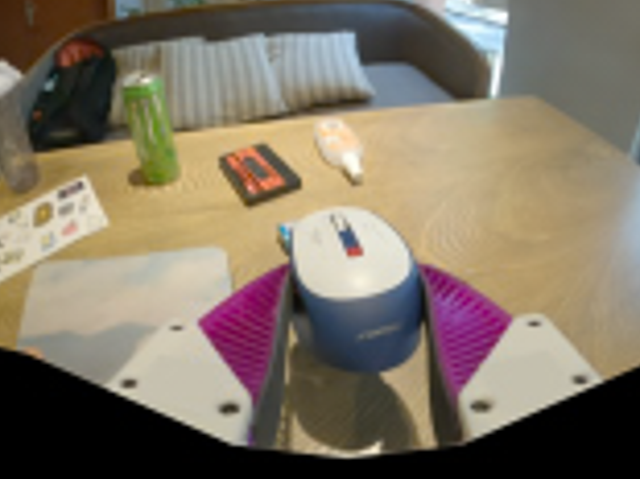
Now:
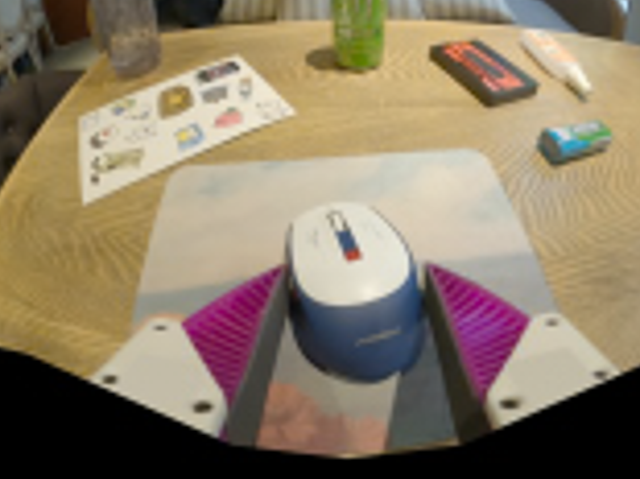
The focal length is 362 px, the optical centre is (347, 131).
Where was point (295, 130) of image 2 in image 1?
[106, 236]
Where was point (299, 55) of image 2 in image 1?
[124, 174]
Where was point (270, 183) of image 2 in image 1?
[84, 275]
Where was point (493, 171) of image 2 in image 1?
[228, 263]
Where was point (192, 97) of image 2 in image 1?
[53, 211]
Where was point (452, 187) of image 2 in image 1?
[190, 278]
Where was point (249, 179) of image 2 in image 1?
[74, 272]
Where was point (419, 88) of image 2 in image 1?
[199, 196]
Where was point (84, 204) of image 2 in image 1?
out of view
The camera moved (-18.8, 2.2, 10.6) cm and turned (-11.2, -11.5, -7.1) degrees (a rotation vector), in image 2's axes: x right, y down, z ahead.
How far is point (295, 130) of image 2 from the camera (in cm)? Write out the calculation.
Same point in image 1: (106, 236)
Lens distortion: too large to triangulate
Depth ~ 33.2 cm
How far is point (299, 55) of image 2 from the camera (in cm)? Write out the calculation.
Same point in image 1: (124, 174)
Lens distortion: too large to triangulate
Depth ~ 45.0 cm
